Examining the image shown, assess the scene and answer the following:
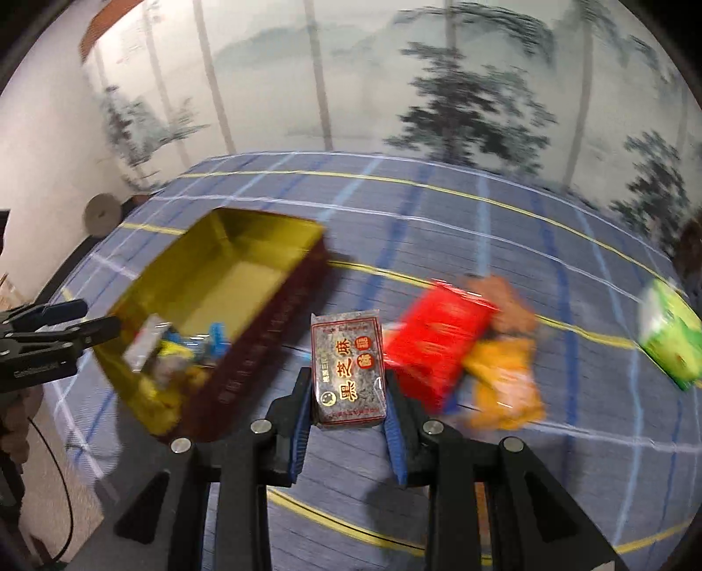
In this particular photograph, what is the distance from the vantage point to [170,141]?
1.14 meters

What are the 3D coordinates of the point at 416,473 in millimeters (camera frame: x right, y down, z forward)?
(20, 48, 63)

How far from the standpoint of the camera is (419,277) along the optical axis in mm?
259

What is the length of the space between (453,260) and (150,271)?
1.110 feet

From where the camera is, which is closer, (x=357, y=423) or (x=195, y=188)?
(x=357, y=423)

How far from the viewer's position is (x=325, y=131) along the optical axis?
3.075 ft

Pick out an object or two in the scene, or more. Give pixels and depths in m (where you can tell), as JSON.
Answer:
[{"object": "red box", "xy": [434, 342], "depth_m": 0.180}, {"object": "grey speckled snack pack", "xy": [349, 371], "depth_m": 0.109}, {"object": "green box", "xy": [668, 336]}, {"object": "orange bag", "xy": [504, 387], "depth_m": 0.152}]

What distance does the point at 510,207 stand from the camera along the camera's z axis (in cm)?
34.3

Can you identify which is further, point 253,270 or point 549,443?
point 253,270

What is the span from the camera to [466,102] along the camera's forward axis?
0.62 metres

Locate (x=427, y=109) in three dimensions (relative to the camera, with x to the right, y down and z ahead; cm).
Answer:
(27.3, -65.3, 70.1)

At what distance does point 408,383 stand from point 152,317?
9.64 inches

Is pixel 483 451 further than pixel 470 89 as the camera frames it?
No

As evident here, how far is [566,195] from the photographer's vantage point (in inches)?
28.29

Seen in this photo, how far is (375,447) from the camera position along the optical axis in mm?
164

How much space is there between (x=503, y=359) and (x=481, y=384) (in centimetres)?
2.4

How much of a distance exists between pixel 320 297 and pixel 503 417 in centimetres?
18.7

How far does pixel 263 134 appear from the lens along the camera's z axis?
99.3cm
